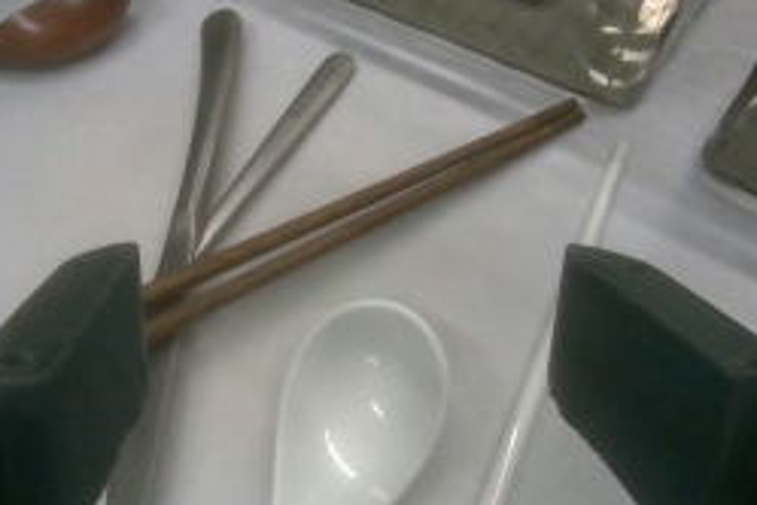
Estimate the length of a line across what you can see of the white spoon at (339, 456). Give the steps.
Actual span ≈ 3.6 cm
Opposite edges: (277, 446), (417, 469)
Apparent span = √((417 - 277)² + (469 - 446)²) = 142 px
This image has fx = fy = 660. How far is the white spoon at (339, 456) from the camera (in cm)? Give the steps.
Depth = focal length × actual span / apparent span = 660 × 3.6 / 142 = 16.7 cm
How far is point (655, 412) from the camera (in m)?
0.078
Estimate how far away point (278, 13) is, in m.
0.279
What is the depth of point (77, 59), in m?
0.280
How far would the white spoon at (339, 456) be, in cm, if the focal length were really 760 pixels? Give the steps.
Depth = focal length × actual span / apparent span = 760 × 3.6 / 142 = 19.3 cm
